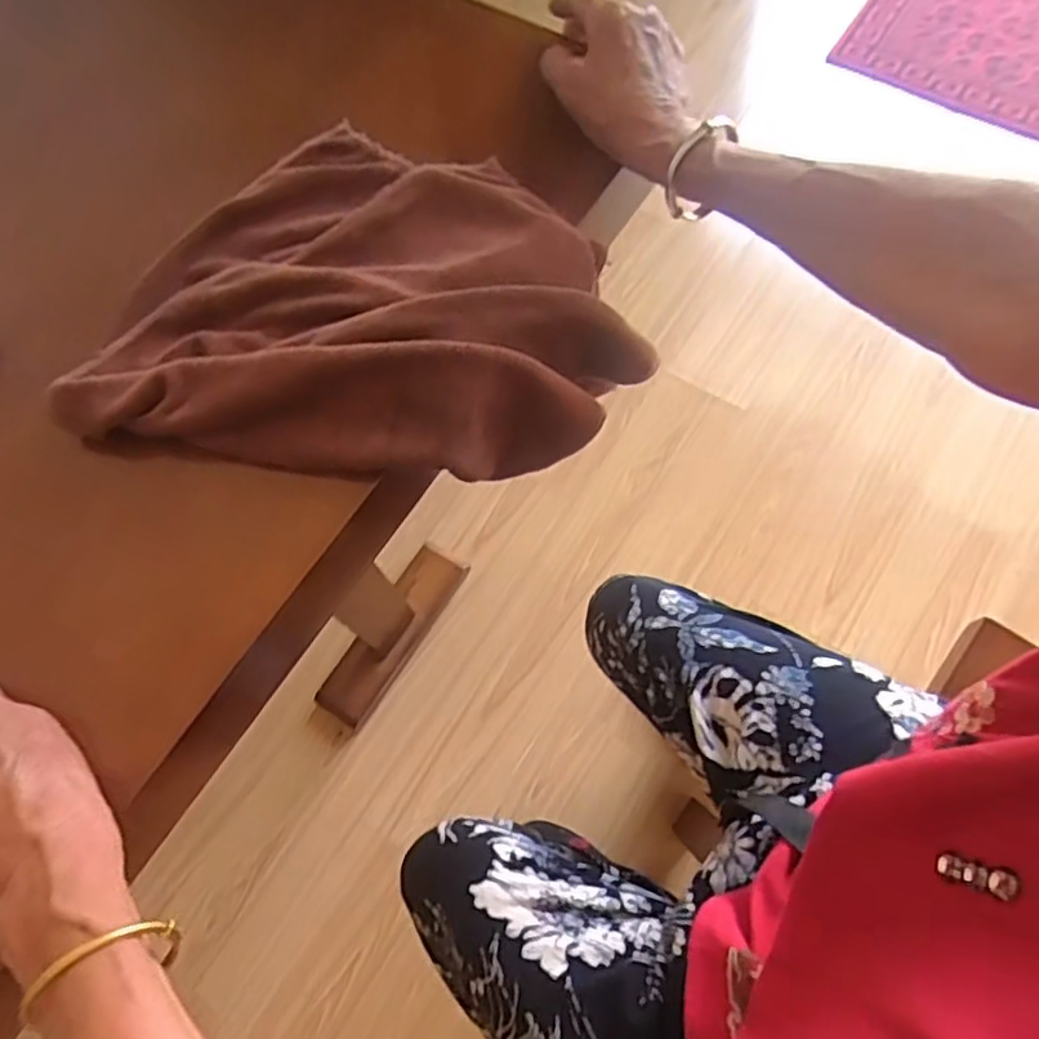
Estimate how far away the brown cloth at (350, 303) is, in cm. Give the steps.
Edges: (130, 299), (655, 373)
Physical size: about 31.5 cm
Apparent size = sqrt((655 - 130)^2 + (373 - 299)^2) = 530 px
Focal length: about 750 px
Distance from the camera = focal length * physical size / apparent size = 750 * 31.5 / 530 = 44.6 cm
